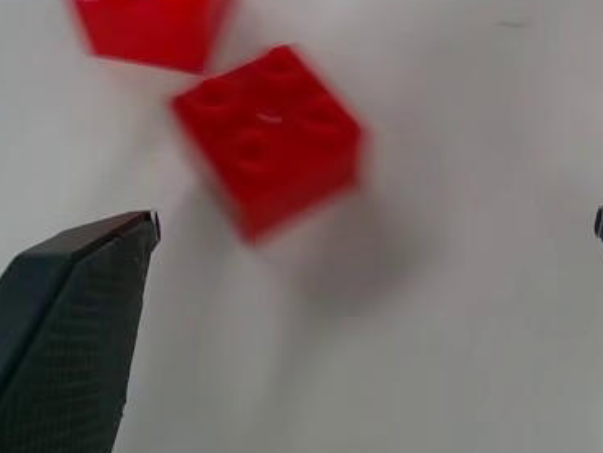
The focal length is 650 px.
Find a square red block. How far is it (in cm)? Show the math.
Location: (279, 143)
Edge pixels: (239, 67), (312, 205)
Span in the image = √((312 − 239)² + (205 − 67)²) = 156 px
Physical span ≈ 3.6 cm
Distance from the camera = focal length × physical span ÷ span in the image = 650 × 3.6 ÷ 156 = 15.0 cm
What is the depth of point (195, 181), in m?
0.16
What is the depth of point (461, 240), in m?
0.15
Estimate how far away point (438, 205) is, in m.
0.16
